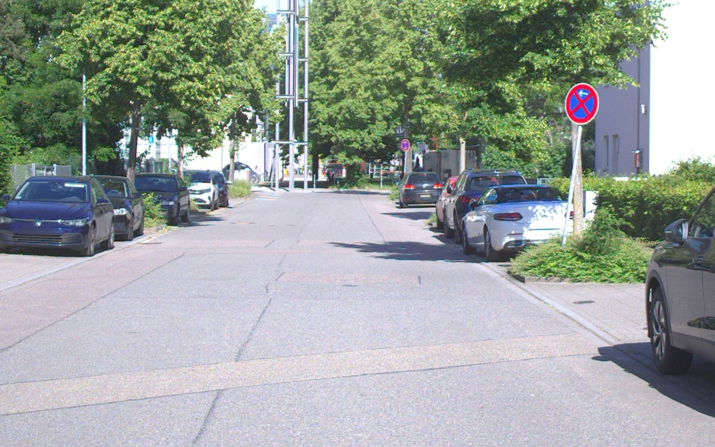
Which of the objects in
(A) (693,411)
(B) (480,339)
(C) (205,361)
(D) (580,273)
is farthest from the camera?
(D) (580,273)

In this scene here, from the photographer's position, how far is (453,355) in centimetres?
1367

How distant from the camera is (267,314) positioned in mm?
17472

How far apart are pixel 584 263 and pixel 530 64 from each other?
3.75m

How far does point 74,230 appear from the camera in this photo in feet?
93.0

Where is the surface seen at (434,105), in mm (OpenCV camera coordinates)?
(3813, -5801, 77878)

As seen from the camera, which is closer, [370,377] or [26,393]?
[26,393]

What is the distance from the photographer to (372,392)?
1128 centimetres

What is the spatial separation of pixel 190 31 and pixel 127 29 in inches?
69.7

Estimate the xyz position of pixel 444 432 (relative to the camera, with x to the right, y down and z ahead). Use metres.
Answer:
(0.53, 1.27, 9.62)

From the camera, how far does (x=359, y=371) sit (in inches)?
488

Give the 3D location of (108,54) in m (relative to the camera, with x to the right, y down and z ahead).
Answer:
(-6.10, -4.11, 38.54)

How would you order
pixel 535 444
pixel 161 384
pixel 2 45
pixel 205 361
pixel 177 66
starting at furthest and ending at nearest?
pixel 2 45 > pixel 177 66 > pixel 205 361 > pixel 161 384 > pixel 535 444

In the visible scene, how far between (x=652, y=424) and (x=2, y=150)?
28342mm

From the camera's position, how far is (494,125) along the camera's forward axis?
45.8m

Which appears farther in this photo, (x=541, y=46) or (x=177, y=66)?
(x=177, y=66)

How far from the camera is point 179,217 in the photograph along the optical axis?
138 ft

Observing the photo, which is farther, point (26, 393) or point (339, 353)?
point (339, 353)

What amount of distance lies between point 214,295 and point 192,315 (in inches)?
110

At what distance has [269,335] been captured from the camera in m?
15.2

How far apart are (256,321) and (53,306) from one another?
3.04 meters

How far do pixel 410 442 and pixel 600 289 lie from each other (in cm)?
1247

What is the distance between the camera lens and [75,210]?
94.4 feet
